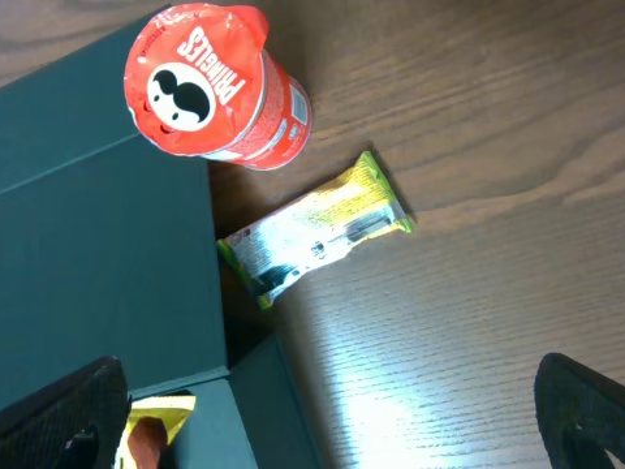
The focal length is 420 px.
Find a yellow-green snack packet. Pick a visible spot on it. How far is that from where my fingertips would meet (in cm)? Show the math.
Where the fingertips would meet: pixel (323, 387), depth ~ 9.5 cm
Yellow-green snack packet: pixel (349, 213), depth ~ 25.9 cm
Forward = object depth - fingertip depth = 25.9 - 9.5 = 16.4 cm
Right of the fingertips ~ 1.6 cm
Down from the fingertips ~ -4.7 cm
Straight-line distance = sqrt(forward**2 + right**2 + down**2) = sqrt(16.4**2 + 1.6**2 + (-4.7)**2) = 17.1 cm
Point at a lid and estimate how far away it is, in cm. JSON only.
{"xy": [193, 80], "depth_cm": 19.7}
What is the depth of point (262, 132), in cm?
21.1
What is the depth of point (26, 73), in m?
0.325
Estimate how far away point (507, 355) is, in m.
0.271
